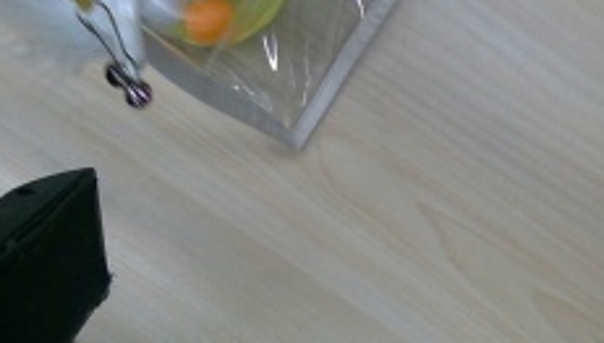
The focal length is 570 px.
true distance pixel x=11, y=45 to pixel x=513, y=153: 296 mm
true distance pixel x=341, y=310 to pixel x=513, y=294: 102 mm
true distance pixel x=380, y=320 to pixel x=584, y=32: 209 mm
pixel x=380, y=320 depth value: 332 mm
